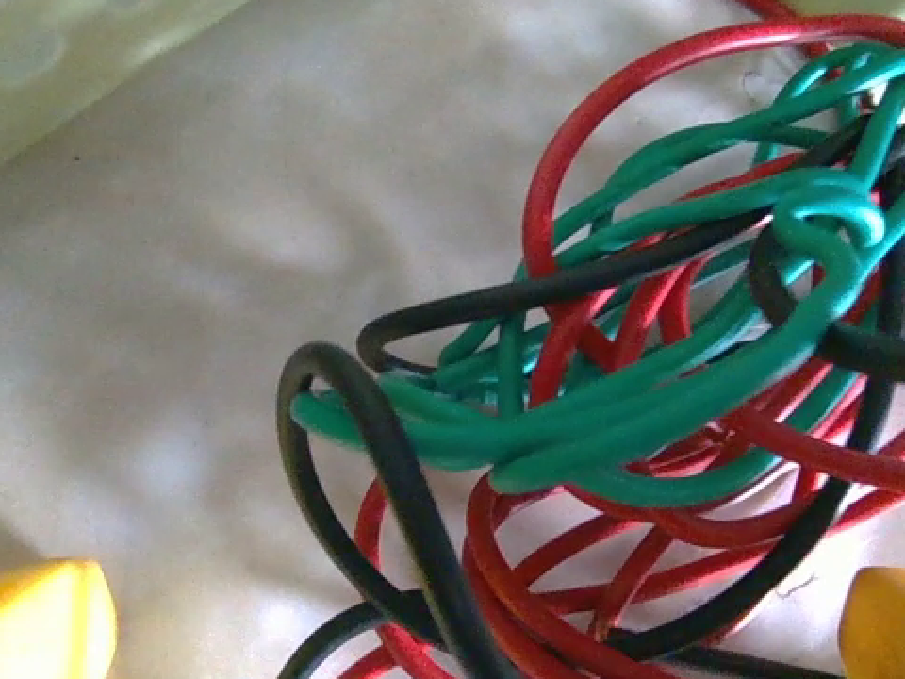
* **the small knot @ (819, 234) vertical displacement from gripper boresight, wrist camera (inches; positive means down):** -1.9
* **the small knot @ (819, 234) z distance from camera (inches):** 3.0
* **the small knot @ (819, 234) side relative to gripper (left/right):** right
